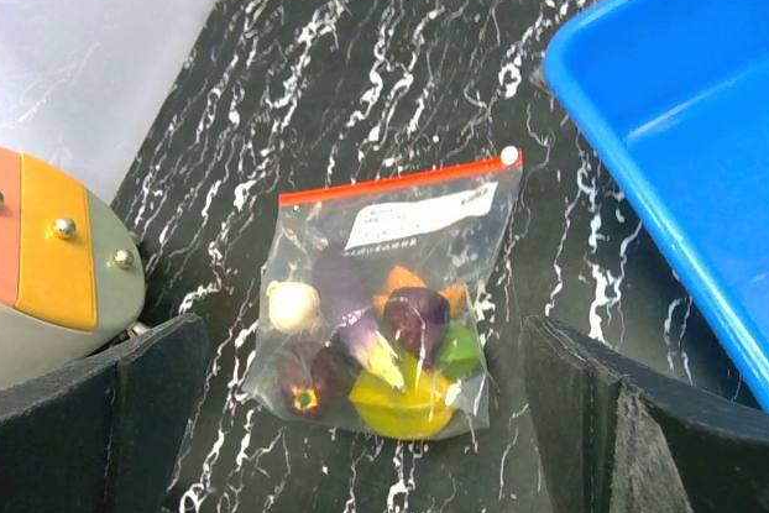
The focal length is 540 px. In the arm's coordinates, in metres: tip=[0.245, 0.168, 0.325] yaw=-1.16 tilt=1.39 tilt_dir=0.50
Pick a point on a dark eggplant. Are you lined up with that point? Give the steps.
Dark eggplant: pixel (418, 313)
Where the gripper would land if lowered vertically: (564, 461)
Offset right in the picture: about -0.071 m
Offset up in the picture: about 0.095 m
Picture right, in the arm's axes = (cos(yaw), sin(yaw)) = (cos(-1.16), sin(-1.16)) = (0.399, -0.917)
Picture up, in the arm's axes = (-sin(yaw), cos(yaw)) = (0.917, 0.399)
Move = offset right * picture right + offset up * picture up = -0.071 * (0.399, -0.917) + 0.095 * (0.917, 0.399) = (0.059, 0.103) m
Goal = tip + move = (0.245, 0.168) + (0.059, 0.103) = (0.304, 0.271) m
Distance to move = sqrt(0.059^2 + 0.103^2) = 0.119 m
Lined up (within 0.02 m)? 0.119 >= 0.02, so no
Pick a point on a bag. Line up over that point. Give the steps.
Bag: pixel (366, 366)
Where the gripper would land if lowered vertically: (564, 461)
Offset right in the picture: about -0.120 m
Offset up in the picture: about 0.068 m
Picture right, in the arm's axes = (cos(yaw), sin(yaw)) = (cos(-1.16), sin(-1.16)) = (0.399, -0.917)
Picture up, in the arm's axes = (-sin(yaw), cos(yaw)) = (0.917, 0.399)
Move = offset right * picture right + offset up * picture up = -0.120 * (0.399, -0.917) + 0.068 * (0.917, 0.399) = (0.014, 0.137) m
Goal = tip + move = (0.245, 0.168) + (0.014, 0.137) = (0.259, 0.305) m
Distance to move = sqrt(0.014^2 + 0.137^2) = 0.138 m
Lined up before the move (within 0.02 m)? 0.138 >= 0.02, so no
